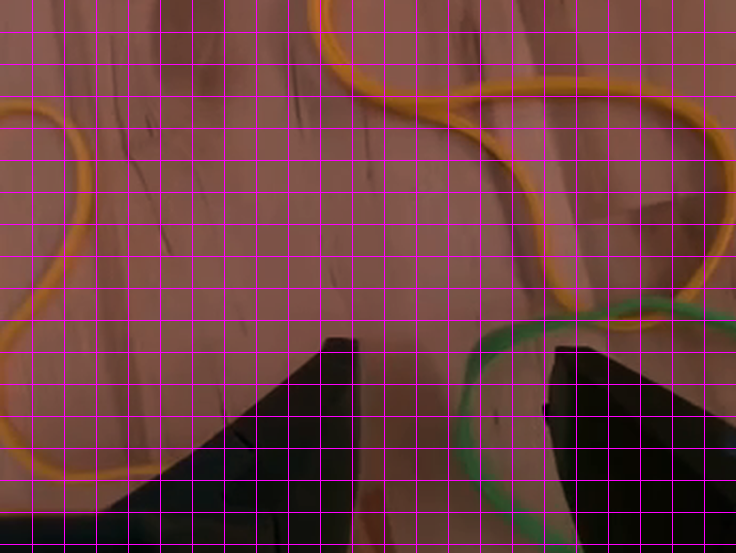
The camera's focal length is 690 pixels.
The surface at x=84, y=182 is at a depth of 14.2 cm.
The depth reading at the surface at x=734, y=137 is 11.7 cm.
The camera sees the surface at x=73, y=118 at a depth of 14.6 cm.
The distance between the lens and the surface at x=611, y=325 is 11.9 cm.
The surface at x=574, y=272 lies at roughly 12.1 cm from the camera.
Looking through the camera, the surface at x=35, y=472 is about 14.1 cm away.
